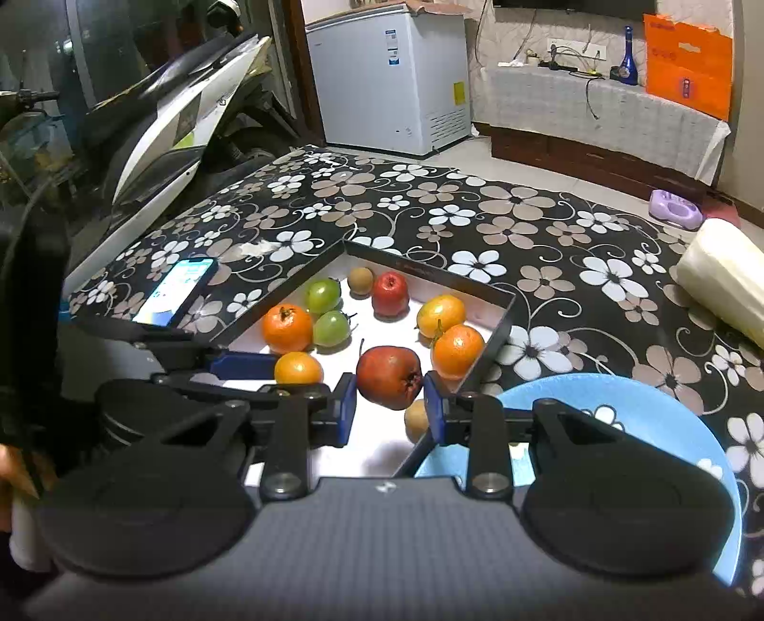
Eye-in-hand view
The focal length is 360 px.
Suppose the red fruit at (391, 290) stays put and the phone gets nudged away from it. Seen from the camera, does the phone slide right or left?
left
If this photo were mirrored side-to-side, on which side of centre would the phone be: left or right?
right
